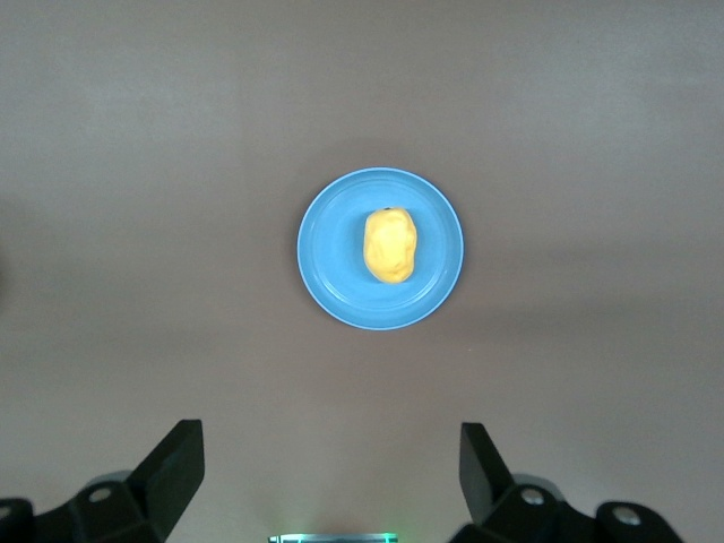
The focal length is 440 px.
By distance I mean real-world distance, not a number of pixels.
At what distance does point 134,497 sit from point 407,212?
0.445 m

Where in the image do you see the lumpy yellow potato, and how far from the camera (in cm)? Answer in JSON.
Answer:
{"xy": [389, 247], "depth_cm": 48.7}

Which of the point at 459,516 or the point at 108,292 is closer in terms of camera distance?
the point at 108,292

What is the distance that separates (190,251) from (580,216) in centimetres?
48.1

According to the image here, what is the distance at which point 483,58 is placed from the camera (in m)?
0.487

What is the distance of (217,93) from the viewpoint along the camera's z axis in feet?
1.639

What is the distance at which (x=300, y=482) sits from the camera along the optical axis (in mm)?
622

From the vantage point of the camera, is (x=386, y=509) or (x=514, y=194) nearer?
(x=514, y=194)

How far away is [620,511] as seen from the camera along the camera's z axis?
3.82 inches

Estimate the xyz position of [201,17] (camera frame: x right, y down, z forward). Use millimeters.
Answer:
(-180, -283, 480)

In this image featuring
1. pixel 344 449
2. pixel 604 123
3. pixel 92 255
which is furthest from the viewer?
pixel 344 449

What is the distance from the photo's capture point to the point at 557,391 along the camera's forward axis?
1.907 feet

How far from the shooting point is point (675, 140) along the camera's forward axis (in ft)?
1.657

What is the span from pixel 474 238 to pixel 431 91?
0.586 feet

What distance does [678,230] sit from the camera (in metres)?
0.529

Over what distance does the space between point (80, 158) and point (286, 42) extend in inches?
11.13

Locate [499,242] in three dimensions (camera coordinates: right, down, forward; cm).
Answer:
(16.5, -3.7, 53.6)

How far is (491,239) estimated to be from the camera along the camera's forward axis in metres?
0.535
